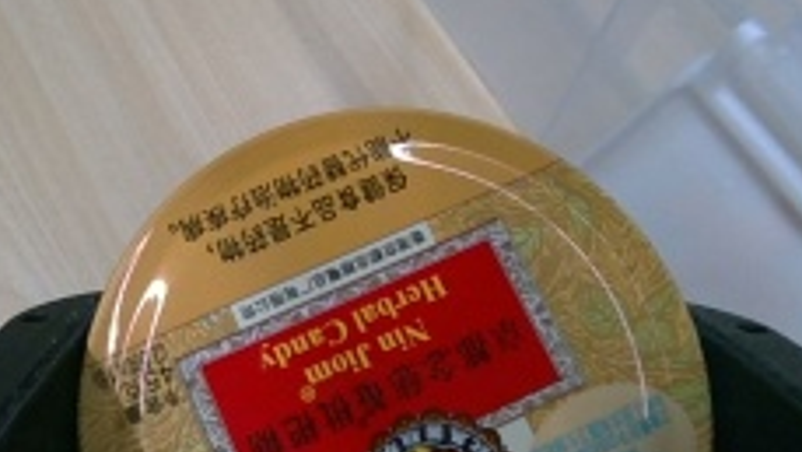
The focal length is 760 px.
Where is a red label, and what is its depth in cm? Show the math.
Location: (425, 345)
Edges: (233, 442), (524, 305)
Apparent size = √((524 - 233)² + (442 - 305)²) = 322 px
True size ≈ 3.4 cm
Distance = focal length × true size / apparent size = 760 × 3.4 / 322 = 8.0 cm
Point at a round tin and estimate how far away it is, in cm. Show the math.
Location: (401, 415)
Edges: (82, 404), (709, 404)
Apparent size = 709 - 82 = 627 px
True size ≈ 6.6 cm
Distance = focal length × true size / apparent size = 760 × 6.6 / 627 = 8.0 cm
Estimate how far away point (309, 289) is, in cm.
8.2
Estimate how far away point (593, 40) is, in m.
0.249
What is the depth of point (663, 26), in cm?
25.1
